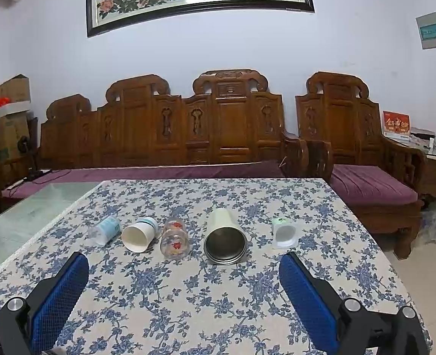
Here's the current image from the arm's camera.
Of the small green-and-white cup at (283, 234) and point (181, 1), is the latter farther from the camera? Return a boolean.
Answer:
true
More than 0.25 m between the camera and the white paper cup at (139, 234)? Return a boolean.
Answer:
true
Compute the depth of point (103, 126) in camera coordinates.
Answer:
approx. 1.68 m
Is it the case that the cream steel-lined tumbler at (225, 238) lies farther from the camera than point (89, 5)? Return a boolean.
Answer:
false
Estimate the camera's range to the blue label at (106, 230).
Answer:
approx. 0.53 m
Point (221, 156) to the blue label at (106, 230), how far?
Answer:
approx. 1.15 m
